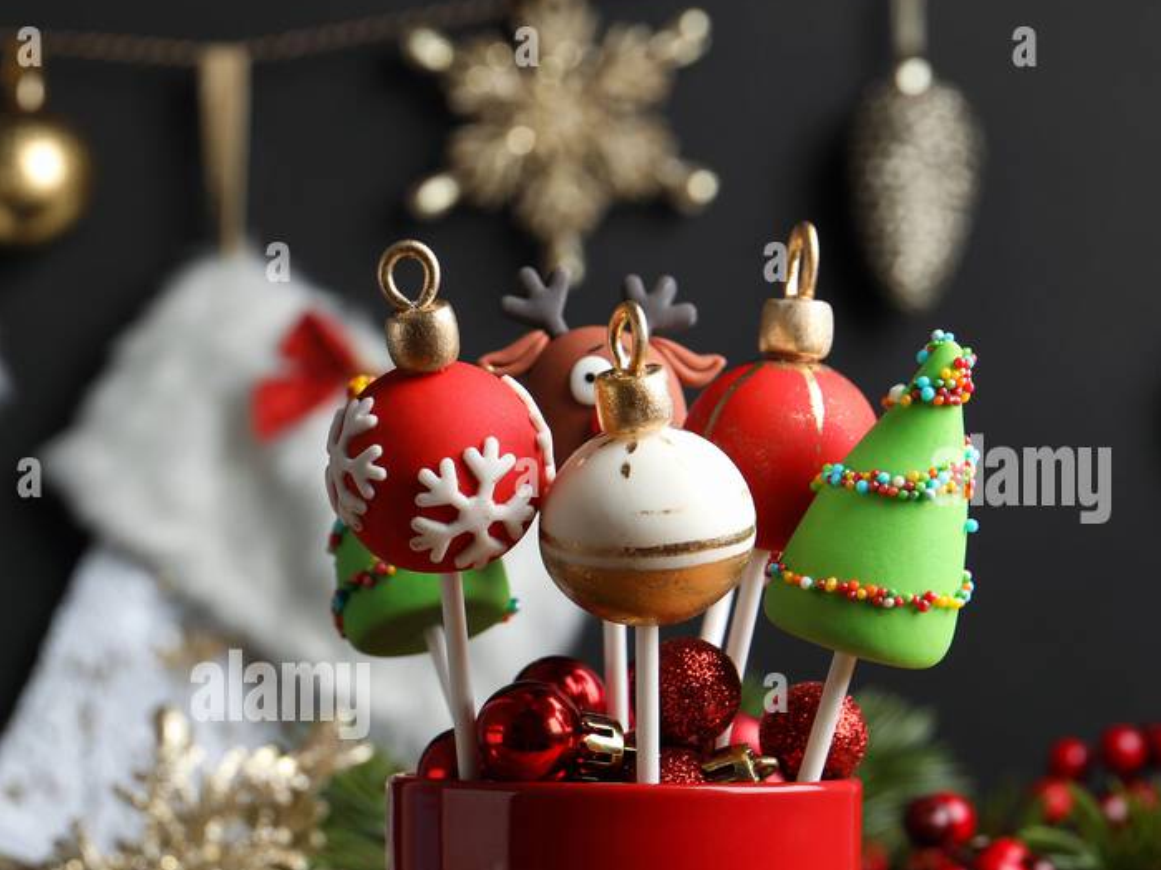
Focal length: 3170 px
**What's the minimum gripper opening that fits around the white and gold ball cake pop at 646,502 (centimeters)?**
About 3.6 cm.

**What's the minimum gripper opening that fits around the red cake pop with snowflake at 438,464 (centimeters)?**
About 4.0 cm.

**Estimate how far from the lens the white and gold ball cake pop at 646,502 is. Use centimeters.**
About 54.8 cm.

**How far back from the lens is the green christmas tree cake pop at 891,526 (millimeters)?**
About 557 mm.

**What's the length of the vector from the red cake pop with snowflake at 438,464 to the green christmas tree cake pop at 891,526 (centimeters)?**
About 8.0 cm.

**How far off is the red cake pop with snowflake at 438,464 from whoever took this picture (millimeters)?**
About 561 mm.

